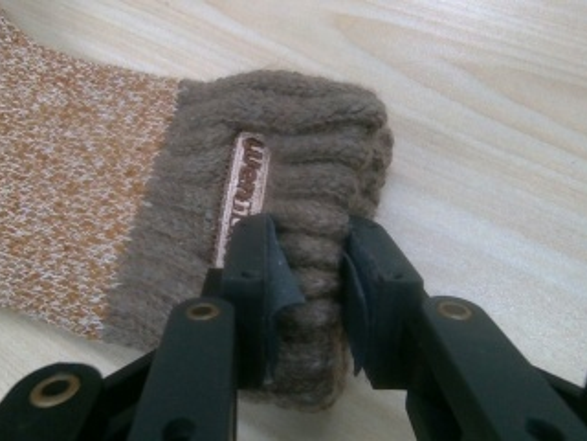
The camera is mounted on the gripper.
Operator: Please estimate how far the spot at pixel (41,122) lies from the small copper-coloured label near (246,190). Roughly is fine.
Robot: approx 8cm
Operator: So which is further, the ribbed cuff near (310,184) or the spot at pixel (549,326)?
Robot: Probably the spot at pixel (549,326).
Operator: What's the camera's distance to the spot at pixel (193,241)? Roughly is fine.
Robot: Its depth is about 9cm.
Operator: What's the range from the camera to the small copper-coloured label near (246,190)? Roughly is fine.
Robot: Depth: 9cm.
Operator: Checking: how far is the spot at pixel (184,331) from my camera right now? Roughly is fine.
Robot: Approximately 6cm.
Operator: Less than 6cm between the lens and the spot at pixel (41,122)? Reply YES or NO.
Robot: NO
